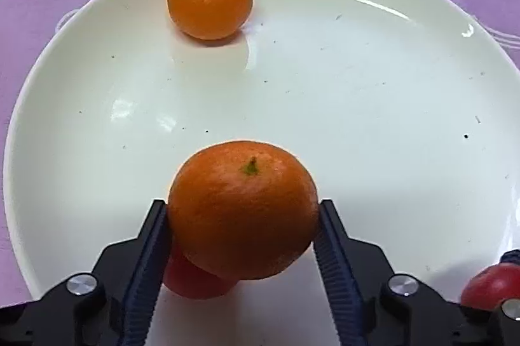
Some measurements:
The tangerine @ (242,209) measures 42 mm across.
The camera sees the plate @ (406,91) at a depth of 201 mm.
